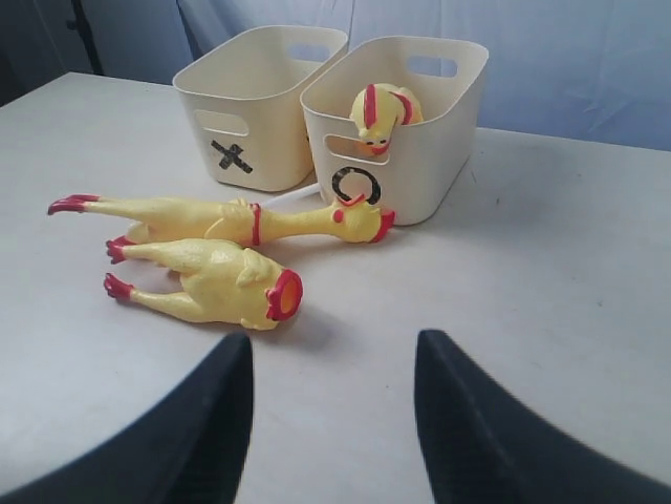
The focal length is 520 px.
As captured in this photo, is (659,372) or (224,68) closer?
(659,372)

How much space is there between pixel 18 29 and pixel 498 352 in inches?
64.90

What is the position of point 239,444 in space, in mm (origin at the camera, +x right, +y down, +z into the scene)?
(-19, 43, 104)

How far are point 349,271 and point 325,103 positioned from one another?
218 millimetres

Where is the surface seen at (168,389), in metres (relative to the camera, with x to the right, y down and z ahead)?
(-0.154, 0.148, 0.482)

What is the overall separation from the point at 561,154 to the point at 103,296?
2.033ft

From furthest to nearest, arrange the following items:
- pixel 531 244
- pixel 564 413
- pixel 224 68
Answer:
1. pixel 224 68
2. pixel 531 244
3. pixel 564 413

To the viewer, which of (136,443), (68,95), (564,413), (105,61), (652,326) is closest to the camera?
(136,443)

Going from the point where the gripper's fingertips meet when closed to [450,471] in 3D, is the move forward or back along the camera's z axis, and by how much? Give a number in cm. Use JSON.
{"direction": "back", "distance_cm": 2.7}

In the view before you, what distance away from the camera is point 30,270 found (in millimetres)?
635

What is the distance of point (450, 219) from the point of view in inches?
25.05

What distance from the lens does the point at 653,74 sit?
2.490 feet

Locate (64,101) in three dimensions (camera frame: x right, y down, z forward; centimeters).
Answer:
(-52.9, -25.2, 102.3)

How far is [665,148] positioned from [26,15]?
1.591 m

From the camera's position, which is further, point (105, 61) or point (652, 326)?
point (105, 61)

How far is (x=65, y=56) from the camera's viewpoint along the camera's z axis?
4.813 feet

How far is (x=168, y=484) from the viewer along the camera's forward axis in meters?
0.063

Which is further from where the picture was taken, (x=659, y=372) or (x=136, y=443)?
(x=659, y=372)

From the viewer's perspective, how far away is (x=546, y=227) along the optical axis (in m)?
0.609

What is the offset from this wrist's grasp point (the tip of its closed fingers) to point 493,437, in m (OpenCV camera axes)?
(0.023, -0.002, -0.046)

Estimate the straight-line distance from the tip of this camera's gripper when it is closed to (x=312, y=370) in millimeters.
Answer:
377

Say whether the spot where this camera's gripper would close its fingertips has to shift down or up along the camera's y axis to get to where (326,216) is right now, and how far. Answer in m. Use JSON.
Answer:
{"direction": "up", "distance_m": 0.047}

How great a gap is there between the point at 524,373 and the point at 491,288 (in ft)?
0.342

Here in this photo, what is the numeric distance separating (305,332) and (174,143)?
1.558 ft

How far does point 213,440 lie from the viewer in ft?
0.281

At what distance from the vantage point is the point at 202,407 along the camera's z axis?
3.29 inches

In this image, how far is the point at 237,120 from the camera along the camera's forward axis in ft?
2.136
